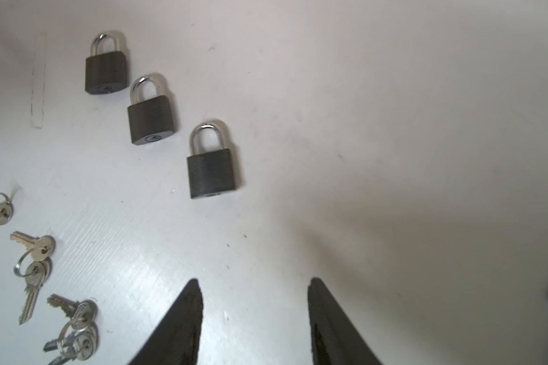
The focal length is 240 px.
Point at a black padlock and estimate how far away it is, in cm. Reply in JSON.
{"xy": [150, 115], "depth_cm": 18.1}
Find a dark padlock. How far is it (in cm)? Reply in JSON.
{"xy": [105, 66], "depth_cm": 19.5}
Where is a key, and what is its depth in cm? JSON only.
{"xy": [43, 244], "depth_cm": 18.1}
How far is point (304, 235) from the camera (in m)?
0.163
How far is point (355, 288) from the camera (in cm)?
15.3
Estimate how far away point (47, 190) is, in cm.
19.2
